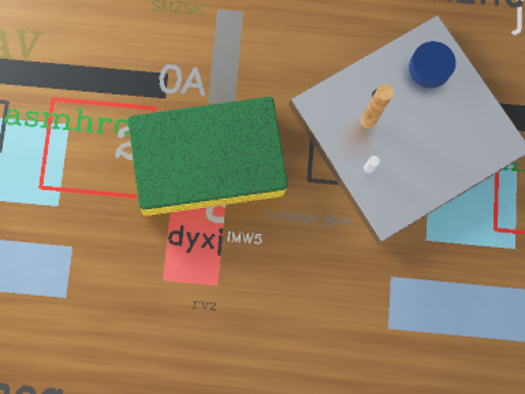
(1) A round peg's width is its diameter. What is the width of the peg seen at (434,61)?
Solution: 3 centimetres
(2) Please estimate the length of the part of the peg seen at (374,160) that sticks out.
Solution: 2 centimetres
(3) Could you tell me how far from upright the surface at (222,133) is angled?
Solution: 90 deg
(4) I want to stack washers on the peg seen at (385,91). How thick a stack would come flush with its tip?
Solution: 6 centimetres
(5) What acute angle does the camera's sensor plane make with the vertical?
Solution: 78 deg
